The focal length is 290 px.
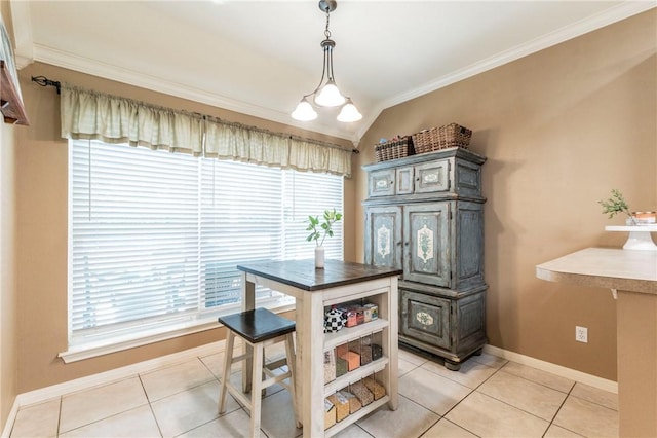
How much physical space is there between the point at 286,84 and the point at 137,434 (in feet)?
10.2

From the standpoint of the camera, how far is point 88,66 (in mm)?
2244

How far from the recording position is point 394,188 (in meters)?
2.94

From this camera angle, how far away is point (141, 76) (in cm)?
246

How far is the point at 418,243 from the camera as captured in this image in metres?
2.72

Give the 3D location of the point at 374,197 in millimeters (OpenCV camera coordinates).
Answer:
(501, -231, 3154)

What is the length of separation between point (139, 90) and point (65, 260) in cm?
149

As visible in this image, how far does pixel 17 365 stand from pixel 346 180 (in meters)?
3.55

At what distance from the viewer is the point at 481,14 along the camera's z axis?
2.19m

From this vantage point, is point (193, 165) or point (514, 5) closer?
point (514, 5)

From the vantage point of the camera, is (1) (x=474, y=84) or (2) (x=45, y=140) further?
(1) (x=474, y=84)

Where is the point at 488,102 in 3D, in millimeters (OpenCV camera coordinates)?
(1556, -1136, 2805)

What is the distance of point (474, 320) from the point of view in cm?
264

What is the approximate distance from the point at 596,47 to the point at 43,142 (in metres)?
4.22

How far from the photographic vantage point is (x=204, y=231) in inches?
112

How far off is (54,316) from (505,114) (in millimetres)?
4094

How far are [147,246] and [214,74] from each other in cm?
168

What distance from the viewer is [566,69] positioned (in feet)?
7.72

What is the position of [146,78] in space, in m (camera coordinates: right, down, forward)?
(-1.57, -1.21, 2.49)

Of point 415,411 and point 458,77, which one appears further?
point 458,77

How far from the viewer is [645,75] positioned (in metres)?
2.02

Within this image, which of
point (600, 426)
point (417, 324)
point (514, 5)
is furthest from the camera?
point (417, 324)

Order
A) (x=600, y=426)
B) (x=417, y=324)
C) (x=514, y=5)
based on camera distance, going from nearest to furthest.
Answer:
(x=600, y=426) < (x=514, y=5) < (x=417, y=324)
